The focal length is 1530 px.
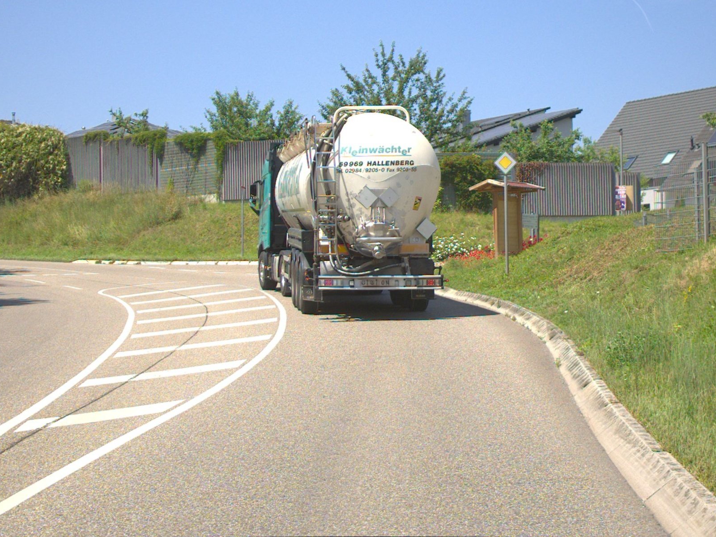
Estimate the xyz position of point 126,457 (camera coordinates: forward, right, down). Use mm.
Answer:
(11068, -1669, 1355)

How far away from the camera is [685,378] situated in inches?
512

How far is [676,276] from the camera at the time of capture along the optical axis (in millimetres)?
22942

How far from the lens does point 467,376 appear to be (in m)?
17.8

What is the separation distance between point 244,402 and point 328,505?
5910 millimetres

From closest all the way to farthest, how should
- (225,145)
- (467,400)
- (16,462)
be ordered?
(16,462) < (467,400) < (225,145)

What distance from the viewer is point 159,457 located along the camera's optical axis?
36.5ft

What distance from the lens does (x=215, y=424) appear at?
13132 mm

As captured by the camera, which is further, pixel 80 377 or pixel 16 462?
pixel 80 377

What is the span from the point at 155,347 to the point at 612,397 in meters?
9.99

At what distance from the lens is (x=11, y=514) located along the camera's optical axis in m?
8.78

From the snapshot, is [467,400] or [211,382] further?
[211,382]

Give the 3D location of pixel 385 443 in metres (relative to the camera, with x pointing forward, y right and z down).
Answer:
(11.93, 0.22, 1.36)

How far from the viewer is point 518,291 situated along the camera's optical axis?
33236 mm

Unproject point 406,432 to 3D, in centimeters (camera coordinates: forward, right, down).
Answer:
(1262, 40, 135)

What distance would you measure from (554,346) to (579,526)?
13552mm

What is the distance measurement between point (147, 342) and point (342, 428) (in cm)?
1102

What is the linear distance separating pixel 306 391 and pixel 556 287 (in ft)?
52.0

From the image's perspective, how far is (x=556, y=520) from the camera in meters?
8.74

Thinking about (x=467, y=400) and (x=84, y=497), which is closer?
(x=84, y=497)

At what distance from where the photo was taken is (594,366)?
56.3 ft

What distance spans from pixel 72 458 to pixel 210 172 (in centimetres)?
6828

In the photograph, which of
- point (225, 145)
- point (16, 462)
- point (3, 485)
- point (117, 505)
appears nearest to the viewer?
point (117, 505)
